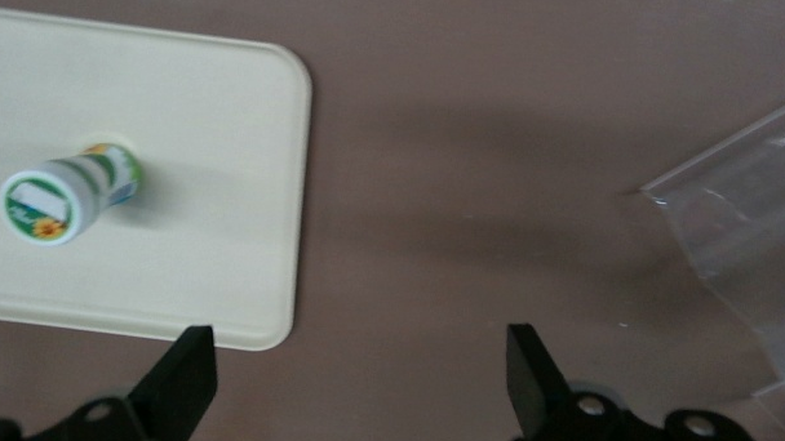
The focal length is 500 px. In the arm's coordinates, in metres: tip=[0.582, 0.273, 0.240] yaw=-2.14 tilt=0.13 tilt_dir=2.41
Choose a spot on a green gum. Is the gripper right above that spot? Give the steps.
Green gum: pixel (69, 195)
Spot straight below the gripper: (389, 145)
Offset right in the picture ≈ -0.209 m
Offset up in the picture ≈ -0.010 m
Picture right, in the arm's axes = (cos(yaw), sin(yaw)) = (cos(-2.14), sin(-2.14)) = (-0.539, -0.842)
Picture up, in the arm's axes = (-sin(yaw), cos(yaw)) = (0.842, -0.539)
Move = offset right × picture right + offset up × picture up = -0.209 × (-0.539, -0.842) + (-0.010) × (0.842, -0.539) = (0.104, 0.181) m
New position = tip + move = (0.582, 0.273) + (0.104, 0.181) = (0.686, 0.454) m
Length of the move = √(0.104² + 0.181²) = 0.209 m
Lined up (within 0.02 m)? 0.209 ≥ 0.02, so no
